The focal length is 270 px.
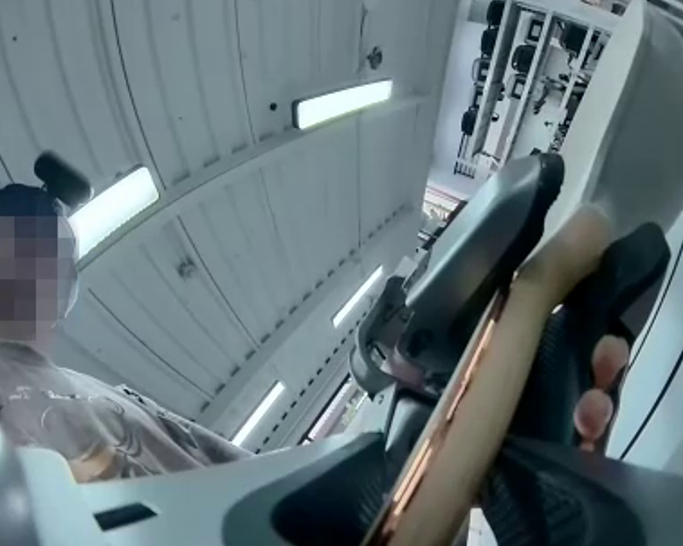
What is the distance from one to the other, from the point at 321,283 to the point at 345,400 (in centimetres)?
196.7

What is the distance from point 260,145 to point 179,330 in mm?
1524

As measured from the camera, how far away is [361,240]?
3.99m

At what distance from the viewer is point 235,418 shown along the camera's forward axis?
3086mm

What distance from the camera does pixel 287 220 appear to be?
267.8cm

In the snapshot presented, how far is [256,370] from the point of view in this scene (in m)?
2.93

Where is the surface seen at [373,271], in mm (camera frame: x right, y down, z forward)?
(460, -30, 3974)

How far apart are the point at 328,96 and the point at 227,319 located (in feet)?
6.65

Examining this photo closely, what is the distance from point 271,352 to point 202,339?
0.86 metres

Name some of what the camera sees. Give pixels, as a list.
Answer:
- handle (467, 422)

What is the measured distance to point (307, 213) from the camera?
2843mm

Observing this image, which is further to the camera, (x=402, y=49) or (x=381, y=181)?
(x=381, y=181)

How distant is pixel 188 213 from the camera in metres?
1.86

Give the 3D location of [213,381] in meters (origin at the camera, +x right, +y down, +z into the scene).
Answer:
(-1.324, 1.033, 2.653)

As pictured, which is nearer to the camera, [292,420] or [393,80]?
[393,80]

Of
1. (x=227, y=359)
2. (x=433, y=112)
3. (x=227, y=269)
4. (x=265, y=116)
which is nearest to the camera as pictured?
(x=265, y=116)

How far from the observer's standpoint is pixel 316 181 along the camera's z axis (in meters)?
2.72

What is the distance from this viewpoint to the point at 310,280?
11.207 feet
